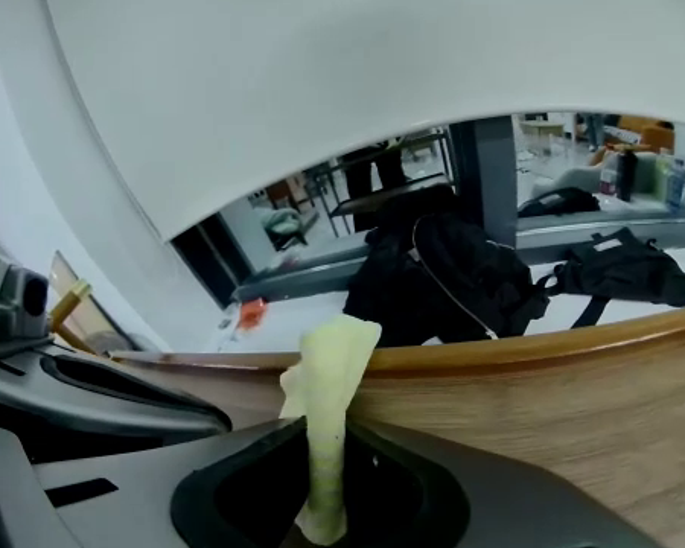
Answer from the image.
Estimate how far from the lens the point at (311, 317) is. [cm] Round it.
64 cm
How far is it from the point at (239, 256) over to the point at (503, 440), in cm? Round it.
102 cm
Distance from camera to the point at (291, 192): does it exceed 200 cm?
Yep
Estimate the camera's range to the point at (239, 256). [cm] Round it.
94 cm
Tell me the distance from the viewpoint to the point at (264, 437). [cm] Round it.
7 cm
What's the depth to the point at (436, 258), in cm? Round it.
45 cm
